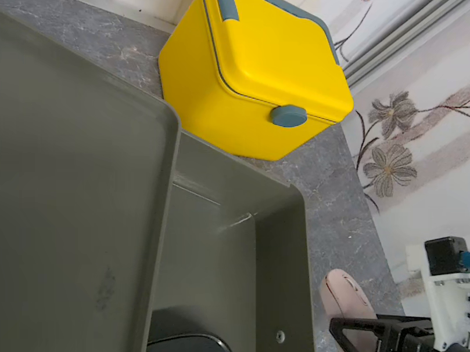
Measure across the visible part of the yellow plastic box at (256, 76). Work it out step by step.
Actual size: about 24.6 cm
Endpoints: (173, 32), (340, 120)
Size in pixels = sqrt((340 - 173)^2 + (120 - 32)^2) = 189 px
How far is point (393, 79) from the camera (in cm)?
82.5
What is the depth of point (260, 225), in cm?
32.0
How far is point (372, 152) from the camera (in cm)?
85.5
